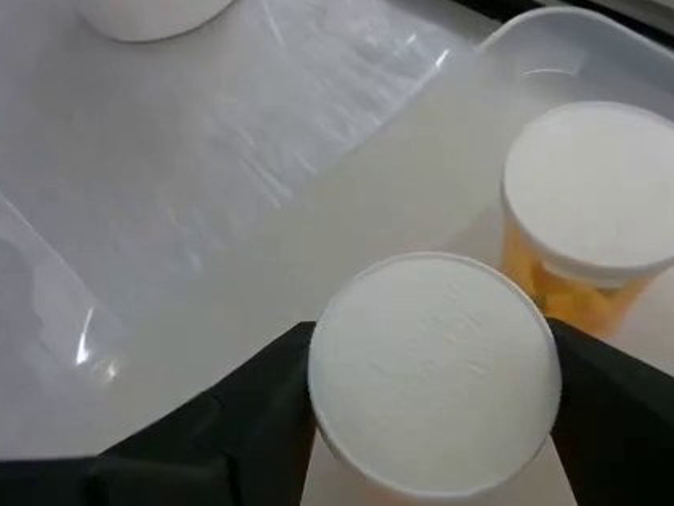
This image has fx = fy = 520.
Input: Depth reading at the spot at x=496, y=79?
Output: Roughly 8.7 inches
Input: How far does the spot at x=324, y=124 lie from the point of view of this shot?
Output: Roughly 9.1 inches
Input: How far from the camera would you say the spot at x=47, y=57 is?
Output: Roughly 11.9 inches
